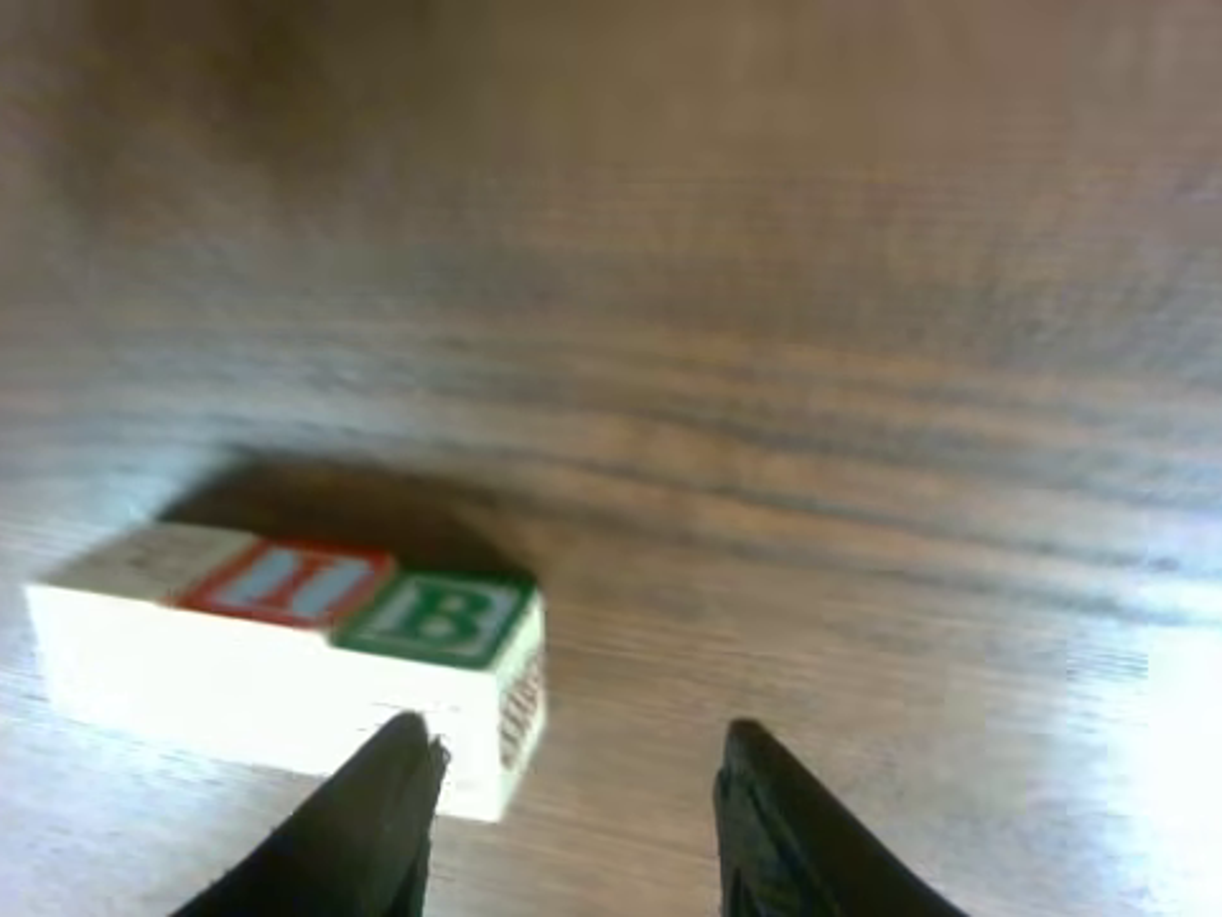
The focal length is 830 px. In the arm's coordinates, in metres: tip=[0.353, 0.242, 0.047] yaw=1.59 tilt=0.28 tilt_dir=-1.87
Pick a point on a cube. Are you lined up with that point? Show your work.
Cube: at (240, 645)
Where the gripper would land: (657, 545)
Error right in the picture ~ -0.065 m
Error up in the picture ~ -0.013 m
Picture right, in the arm's axes = (cos(yaw), sin(yaw)) = (cos(1.59), sin(1.59)) = (-0.019, 1.000)
Picture up, in the arm's axes = (-sin(yaw), cos(yaw)) = (-1.000, -0.019)
Move = error right * picture right + error up * picture up = -0.065 * (-0.019, 1.000) + (-0.013) * (-1.000, -0.019) = (0.014, -0.065) m
New position = tip + move = (0.353, 0.242) + (0.014, -0.065) = (0.367, 0.177) m
Distance to move = sqrt(0.014**2 + (-0.065)**2) = 0.066 m
Lined up (within 0.02 m)? 0.066 >= 0.02, so no
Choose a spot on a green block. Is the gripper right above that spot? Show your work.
Green block: at (439, 620)
Where the gripper would land: (657, 545)
Error right in the picture ~ -0.034 m
Error up in the picture ~ -0.010 m
Picture right, in the arm's axes = (cos(yaw), sin(yaw)) = (cos(1.59), sin(1.59)) = (-0.019, 1.000)
Picture up, in the arm's axes = (-sin(yaw), cos(yaw)) = (-1.000, -0.019)
Move = error right * picture right + error up * picture up = -0.034 * (-0.019, 1.000) + (-0.010) * (-1.000, -0.019) = (0.011, -0.034) m
New position = tip + move = (0.353, 0.242) + (0.011, -0.034) = (0.364, 0.208) m
Distance to move = sqrt(0.011**2 + (-0.034)**2) = 0.036 m
Lined up (within 0.02 m)? 0.036 >= 0.02, so no
